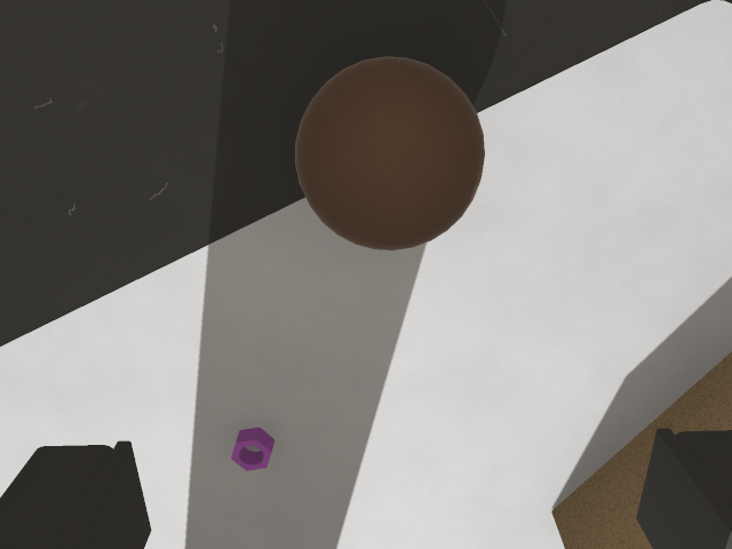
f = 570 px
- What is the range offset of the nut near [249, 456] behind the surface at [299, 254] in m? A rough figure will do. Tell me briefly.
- 0.04 metres farther.
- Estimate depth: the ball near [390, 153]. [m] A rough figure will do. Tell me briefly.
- 0.15 metres.
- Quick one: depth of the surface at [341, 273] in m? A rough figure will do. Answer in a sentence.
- I'd estimate 0.22 metres.
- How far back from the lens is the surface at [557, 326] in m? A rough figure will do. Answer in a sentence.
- I'd estimate 0.23 metres.
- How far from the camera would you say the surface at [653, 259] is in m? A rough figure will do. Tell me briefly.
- About 0.22 metres from the camera.
